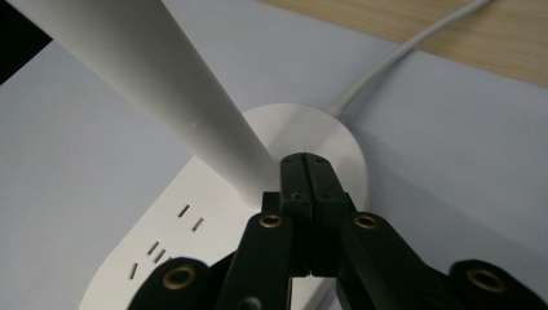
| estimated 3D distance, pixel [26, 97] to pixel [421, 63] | 16.2 inches |
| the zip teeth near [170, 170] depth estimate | Not found |
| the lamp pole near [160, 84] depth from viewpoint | 2.6 inches |
